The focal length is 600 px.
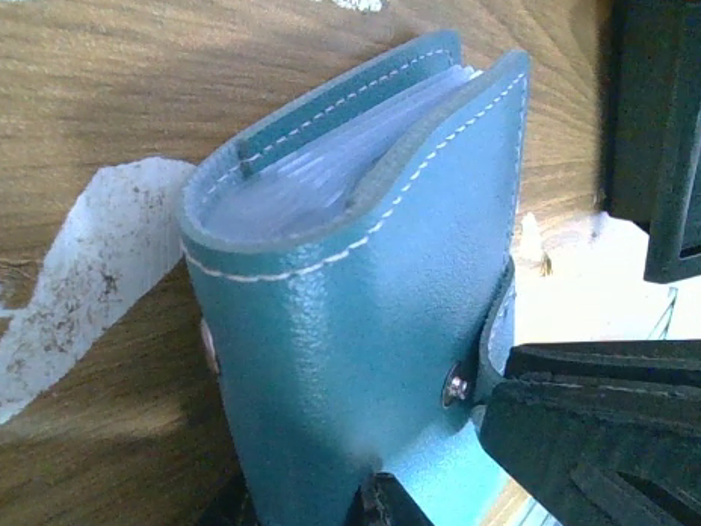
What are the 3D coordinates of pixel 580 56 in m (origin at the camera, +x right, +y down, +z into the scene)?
(0.072, -0.064, 0.194)

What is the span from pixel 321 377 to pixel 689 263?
231 millimetres

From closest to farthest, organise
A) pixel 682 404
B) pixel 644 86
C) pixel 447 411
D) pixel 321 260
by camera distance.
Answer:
pixel 321 260 < pixel 682 404 < pixel 447 411 < pixel 644 86

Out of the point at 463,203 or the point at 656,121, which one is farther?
the point at 656,121

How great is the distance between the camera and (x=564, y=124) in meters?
0.195

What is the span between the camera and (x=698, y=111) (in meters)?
0.198

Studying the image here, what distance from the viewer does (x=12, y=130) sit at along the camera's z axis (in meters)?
0.053

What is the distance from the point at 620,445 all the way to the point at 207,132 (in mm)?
70

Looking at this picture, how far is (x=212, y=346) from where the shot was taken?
60 mm

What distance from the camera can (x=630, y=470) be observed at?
84mm

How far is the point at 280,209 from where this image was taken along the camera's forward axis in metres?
0.062

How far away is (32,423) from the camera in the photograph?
0.060 meters

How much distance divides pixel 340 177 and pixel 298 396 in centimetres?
2.5

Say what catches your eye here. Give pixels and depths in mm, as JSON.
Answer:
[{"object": "teal card holder", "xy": [340, 307], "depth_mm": 60}]

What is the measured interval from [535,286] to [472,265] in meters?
0.119

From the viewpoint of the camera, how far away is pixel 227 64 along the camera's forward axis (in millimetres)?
73

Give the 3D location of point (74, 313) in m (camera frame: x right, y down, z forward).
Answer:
(-0.030, 0.005, 0.061)

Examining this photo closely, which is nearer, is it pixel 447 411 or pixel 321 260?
pixel 321 260
